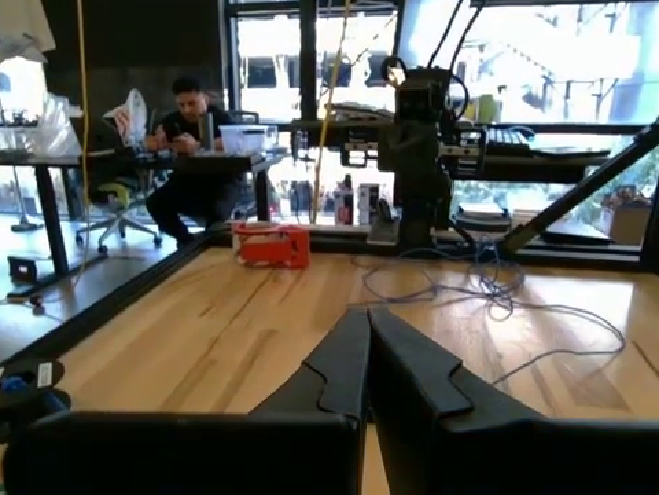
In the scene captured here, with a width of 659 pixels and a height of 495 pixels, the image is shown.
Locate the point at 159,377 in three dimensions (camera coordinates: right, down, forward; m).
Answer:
(-0.165, 0.126, 0.425)

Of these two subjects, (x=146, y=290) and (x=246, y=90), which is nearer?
(x=146, y=290)

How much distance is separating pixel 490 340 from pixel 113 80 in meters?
3.226

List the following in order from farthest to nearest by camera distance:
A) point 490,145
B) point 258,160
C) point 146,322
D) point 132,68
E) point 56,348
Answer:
1. point 132,68
2. point 258,160
3. point 490,145
4. point 146,322
5. point 56,348

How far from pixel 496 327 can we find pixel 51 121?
2.920 meters

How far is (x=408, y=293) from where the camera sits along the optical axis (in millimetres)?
623

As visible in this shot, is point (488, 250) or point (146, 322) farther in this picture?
point (488, 250)

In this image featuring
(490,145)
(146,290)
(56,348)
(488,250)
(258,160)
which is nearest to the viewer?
(56,348)

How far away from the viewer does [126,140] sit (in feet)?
8.671

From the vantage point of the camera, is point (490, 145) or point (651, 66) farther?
point (651, 66)

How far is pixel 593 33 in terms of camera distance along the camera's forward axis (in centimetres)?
310.6

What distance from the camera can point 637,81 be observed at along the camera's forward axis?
3.141 m

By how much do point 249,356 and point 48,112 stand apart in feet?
9.368

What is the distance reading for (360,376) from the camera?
0.224 ft

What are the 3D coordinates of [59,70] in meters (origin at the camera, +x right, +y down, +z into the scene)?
(-1.872, -1.223, 3.009)

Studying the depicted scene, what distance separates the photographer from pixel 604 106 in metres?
3.229

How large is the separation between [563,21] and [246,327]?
3513mm

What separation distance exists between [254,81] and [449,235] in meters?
2.704

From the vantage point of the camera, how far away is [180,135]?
8.295 feet

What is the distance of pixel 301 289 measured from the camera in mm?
639

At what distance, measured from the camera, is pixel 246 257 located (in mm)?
718

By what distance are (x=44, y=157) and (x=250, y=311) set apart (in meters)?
2.569

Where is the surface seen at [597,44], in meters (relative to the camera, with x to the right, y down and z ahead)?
(1.855, -1.402, 3.124)
